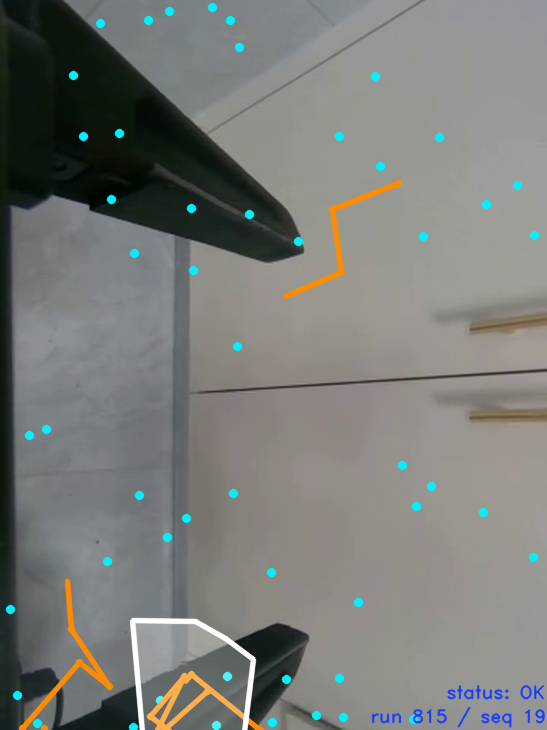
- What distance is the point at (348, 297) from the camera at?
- approximately 58.3 cm
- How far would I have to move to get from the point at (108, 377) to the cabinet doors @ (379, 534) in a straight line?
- approximately 50.6 cm
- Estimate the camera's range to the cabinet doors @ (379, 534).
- approximately 52.3 cm
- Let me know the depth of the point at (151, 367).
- approximately 86.4 cm
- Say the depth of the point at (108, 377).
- approximately 80.5 cm
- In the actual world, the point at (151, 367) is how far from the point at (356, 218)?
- approximately 45.1 cm
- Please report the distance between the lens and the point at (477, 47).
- approximately 51.0 cm
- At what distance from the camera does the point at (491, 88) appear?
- approximately 49.5 cm
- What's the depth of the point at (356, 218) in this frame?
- approximately 58.8 cm
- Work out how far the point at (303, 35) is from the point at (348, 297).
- approximately 36.0 cm
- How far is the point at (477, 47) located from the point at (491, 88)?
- approximately 5.0 cm
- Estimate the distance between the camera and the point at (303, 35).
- approximately 66.9 cm
